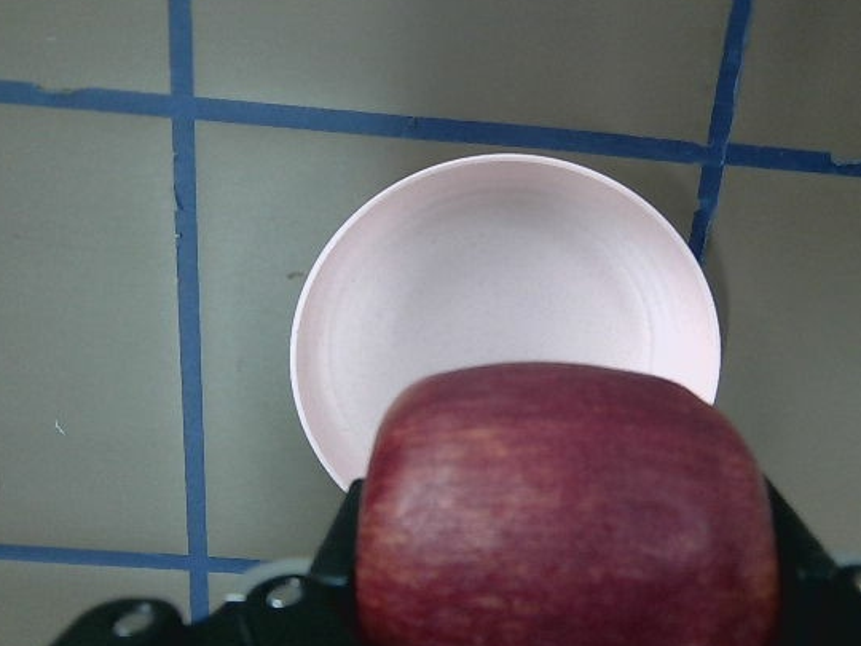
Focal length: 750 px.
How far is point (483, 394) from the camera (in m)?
0.13
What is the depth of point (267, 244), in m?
0.35
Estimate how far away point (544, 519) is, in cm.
11.1
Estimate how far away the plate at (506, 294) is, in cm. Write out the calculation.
True size ≈ 18.3 cm
Edge pixels: (290, 350), (690, 255)
Apparent size = sqrt((690 - 290)^2 + (350 - 255)^2) = 411 px
Depth = focal length * true size / apparent size = 750 * 18.3 / 411 = 33.4 cm
